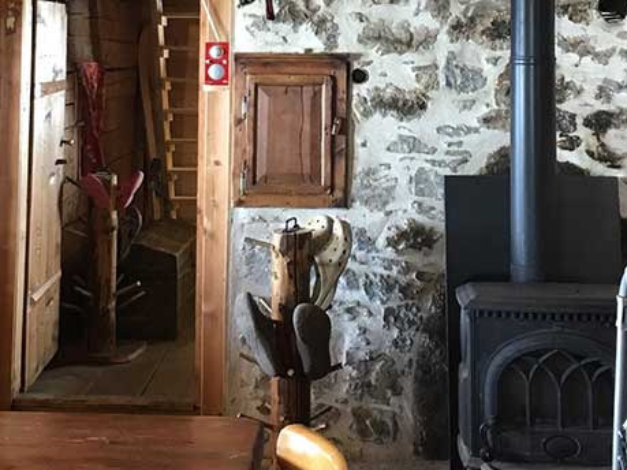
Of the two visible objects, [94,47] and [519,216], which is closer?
[519,216]

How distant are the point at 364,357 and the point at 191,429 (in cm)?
177

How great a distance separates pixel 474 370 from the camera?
301 centimetres

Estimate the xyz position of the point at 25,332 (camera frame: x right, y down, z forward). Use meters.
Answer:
(-1.34, 0.45, 3.89)

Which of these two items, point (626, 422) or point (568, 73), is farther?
point (568, 73)

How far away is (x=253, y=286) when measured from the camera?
3.59 meters

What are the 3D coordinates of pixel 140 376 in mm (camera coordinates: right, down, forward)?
(-903, 734, 4398)

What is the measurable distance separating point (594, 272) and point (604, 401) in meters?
0.61

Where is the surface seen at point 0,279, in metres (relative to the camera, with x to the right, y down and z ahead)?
(-1.41, 0.20, 3.77)

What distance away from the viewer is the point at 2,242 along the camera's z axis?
3.76m

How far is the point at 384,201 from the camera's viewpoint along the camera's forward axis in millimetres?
3573

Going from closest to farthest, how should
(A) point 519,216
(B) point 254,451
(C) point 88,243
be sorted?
(B) point 254,451, (A) point 519,216, (C) point 88,243

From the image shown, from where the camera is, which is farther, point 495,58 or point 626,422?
point 495,58

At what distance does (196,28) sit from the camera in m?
6.36

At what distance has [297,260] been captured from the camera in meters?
2.56

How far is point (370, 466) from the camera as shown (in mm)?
3544

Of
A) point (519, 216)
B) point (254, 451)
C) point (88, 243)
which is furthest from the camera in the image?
point (88, 243)

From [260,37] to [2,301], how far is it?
5.41 feet

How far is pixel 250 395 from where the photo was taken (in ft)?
11.9

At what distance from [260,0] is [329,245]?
129 cm

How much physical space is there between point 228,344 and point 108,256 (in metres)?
1.36

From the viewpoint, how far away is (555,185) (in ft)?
10.9

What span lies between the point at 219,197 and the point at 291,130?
420 millimetres
